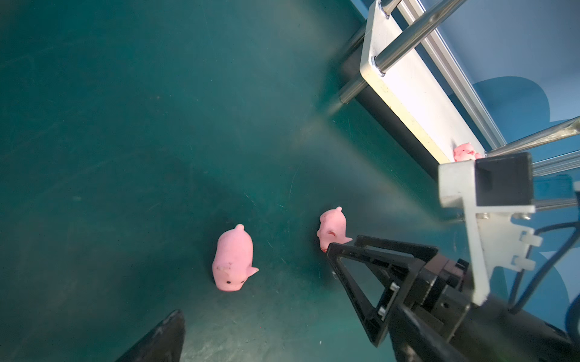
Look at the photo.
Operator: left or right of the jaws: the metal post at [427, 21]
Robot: Right
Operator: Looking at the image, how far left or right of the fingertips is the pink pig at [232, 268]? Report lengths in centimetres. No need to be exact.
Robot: Left: 4 centimeters
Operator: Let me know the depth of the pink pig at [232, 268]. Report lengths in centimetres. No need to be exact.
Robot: Approx. 15 centimeters
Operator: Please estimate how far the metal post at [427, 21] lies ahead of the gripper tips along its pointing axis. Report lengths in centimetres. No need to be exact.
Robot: Approx. 22 centimeters
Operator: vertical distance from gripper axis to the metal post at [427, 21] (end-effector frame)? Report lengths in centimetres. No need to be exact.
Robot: Up: 15 centimeters
